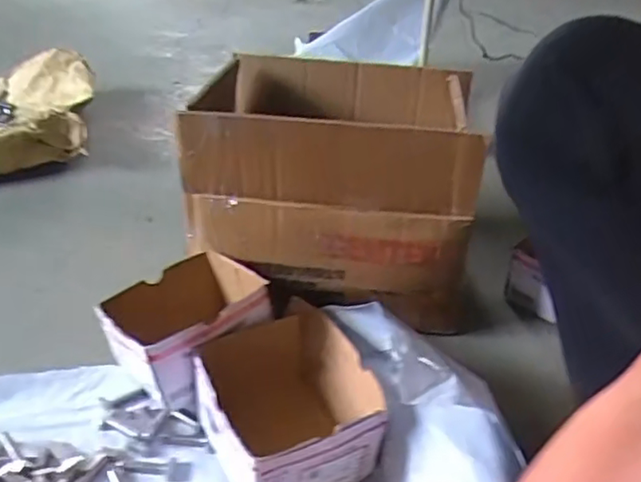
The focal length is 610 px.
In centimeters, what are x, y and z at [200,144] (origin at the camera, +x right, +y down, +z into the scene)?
(-12.7, -10.3, 64.7)

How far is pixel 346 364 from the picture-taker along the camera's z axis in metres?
0.65

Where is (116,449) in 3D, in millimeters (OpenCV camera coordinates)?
(-198, 202, 589)

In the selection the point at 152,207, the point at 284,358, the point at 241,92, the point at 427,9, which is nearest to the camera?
the point at 284,358

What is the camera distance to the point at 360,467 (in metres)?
0.55

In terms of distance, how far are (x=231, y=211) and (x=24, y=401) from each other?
300mm

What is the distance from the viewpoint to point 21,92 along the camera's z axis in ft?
4.19

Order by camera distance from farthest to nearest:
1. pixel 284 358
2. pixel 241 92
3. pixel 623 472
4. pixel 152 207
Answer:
pixel 152 207
pixel 241 92
pixel 284 358
pixel 623 472

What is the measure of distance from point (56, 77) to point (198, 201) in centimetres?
74.0

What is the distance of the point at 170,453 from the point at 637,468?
17.07 inches

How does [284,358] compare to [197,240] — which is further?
[197,240]

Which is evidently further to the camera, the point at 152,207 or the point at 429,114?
the point at 152,207

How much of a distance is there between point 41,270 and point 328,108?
446 mm

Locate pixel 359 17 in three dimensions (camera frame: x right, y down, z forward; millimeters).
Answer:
(93, -528, 1441)

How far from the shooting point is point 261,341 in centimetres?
63.9

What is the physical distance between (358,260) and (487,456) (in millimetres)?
281

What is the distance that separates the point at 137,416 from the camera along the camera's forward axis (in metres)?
0.63

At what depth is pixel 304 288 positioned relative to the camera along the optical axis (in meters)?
0.73

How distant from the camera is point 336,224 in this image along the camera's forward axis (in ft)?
2.28

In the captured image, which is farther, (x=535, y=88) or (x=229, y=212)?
(x=229, y=212)

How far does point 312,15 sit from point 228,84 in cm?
156.5

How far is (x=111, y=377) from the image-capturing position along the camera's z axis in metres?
0.67

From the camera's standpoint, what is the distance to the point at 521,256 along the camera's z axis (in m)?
0.78
